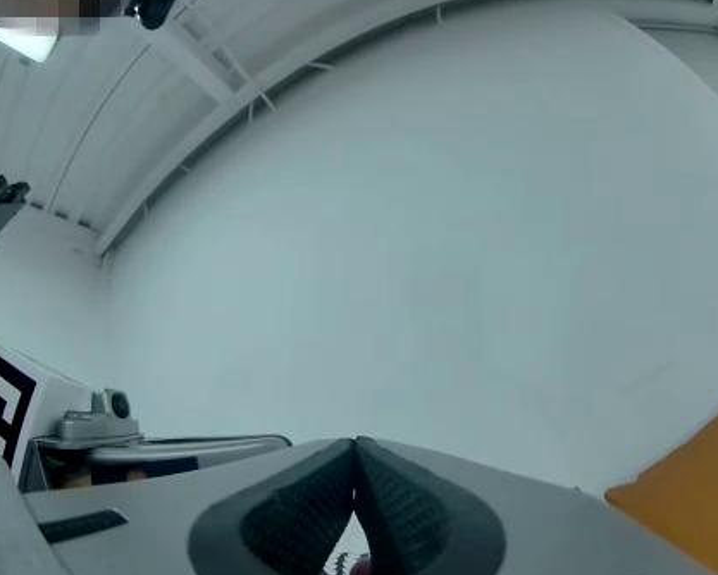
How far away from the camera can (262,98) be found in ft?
4.248

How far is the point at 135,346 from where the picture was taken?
125.8 cm

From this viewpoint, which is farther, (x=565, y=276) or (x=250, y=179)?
(x=250, y=179)

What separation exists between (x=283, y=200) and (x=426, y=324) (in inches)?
30.04

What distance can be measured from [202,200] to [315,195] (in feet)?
2.705

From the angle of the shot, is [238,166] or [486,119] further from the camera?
[238,166]

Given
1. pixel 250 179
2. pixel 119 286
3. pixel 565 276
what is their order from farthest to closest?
pixel 119 286 > pixel 250 179 > pixel 565 276

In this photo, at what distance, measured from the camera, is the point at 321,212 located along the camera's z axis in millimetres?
932

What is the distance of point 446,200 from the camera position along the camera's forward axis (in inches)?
29.69

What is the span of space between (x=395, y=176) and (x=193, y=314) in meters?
1.035

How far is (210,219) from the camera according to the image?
4.034 ft

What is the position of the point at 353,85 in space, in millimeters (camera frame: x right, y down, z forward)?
(-24, -989, 1114)

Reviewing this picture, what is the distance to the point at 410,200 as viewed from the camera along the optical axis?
2.635ft

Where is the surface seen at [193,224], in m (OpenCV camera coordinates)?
(-0.910, -0.361, 1.293)

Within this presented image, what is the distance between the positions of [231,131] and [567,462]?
2.141m

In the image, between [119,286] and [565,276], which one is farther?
[119,286]

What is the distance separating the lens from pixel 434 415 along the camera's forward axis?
597 millimetres

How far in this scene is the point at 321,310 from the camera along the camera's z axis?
32.03 inches

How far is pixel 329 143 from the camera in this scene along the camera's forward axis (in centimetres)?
103.3

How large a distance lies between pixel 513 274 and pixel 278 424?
0.833 m

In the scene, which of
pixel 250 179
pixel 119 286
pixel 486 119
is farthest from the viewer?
pixel 119 286

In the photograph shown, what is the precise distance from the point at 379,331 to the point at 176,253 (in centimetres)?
126.4

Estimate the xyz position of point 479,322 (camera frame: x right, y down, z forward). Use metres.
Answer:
(0.306, 0.086, 0.623)
